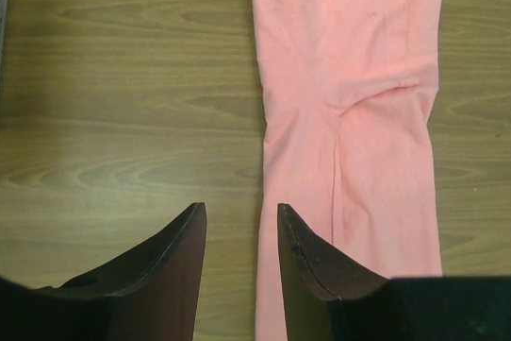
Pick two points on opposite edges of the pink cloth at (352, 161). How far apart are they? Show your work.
Real size ≈ 18.2 cm
Edge pixels: (264, 161), (432, 161)
Size in pixels = 432 − 264 = 168 px
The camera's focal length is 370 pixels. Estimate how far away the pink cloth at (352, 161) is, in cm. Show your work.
Distance = focal length × real size / size in pixels = 370 × 18.2 / 168 = 40.1 cm
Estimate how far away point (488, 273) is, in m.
0.403
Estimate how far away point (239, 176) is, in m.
0.378
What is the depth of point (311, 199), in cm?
37.5
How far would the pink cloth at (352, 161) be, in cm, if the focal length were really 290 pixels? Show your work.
Distance = focal length × real size / size in pixels = 290 × 18.2 / 168 = 31.4 cm
